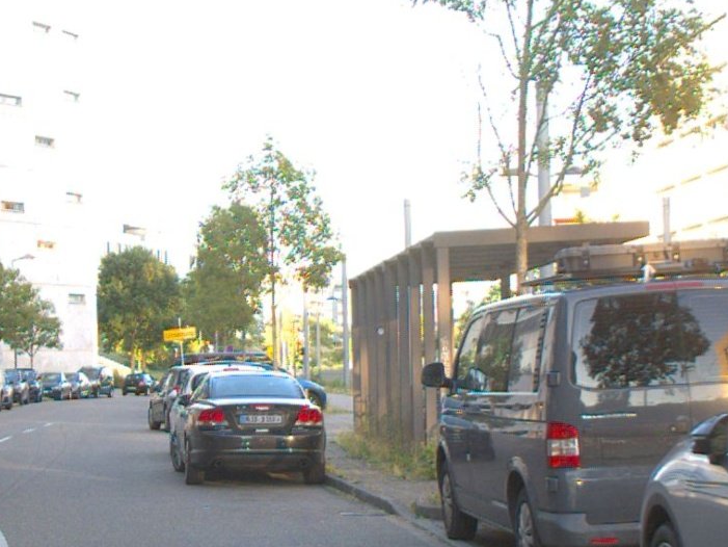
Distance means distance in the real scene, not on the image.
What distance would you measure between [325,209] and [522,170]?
2740 centimetres

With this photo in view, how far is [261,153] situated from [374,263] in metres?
18.8

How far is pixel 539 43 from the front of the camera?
1584 centimetres

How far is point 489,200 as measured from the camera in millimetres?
17213

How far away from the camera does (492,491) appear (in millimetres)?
12571

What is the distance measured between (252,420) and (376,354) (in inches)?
226

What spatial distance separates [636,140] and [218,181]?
1113 inches

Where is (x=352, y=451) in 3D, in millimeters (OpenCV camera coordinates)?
(-172, 2500, 24761)

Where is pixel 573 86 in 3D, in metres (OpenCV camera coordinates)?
(1.98, -1.69, 16.30)

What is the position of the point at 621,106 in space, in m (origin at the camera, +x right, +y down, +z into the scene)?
(2.70, -1.66, 18.09)

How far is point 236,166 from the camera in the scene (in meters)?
44.4

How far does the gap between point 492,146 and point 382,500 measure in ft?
12.4

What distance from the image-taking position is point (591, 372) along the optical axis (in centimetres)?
1084

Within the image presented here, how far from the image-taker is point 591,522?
10698mm

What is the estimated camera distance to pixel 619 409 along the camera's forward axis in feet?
35.3

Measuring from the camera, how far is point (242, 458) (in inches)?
813

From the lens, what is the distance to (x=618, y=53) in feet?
52.8
